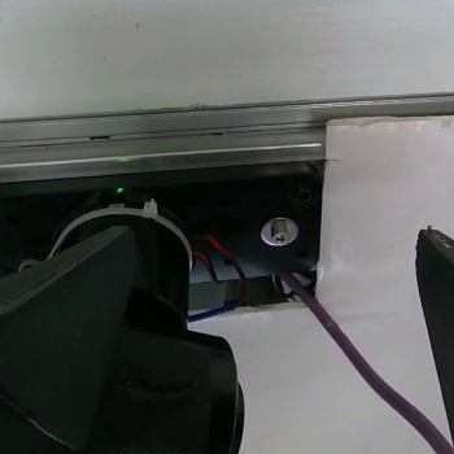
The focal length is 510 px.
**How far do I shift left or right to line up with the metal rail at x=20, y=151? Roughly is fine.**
Close to 0.12 metres to the left.

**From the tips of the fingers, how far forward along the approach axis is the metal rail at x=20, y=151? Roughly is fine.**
0.08 metres or so.

